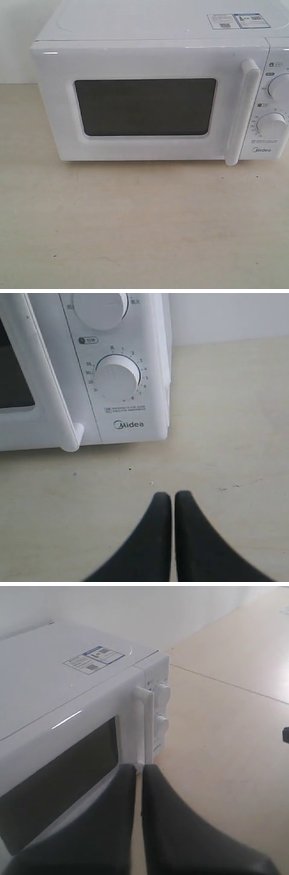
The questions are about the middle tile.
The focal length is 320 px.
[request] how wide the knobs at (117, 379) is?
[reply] 5 centimeters
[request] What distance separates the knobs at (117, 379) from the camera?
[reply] 33 centimeters
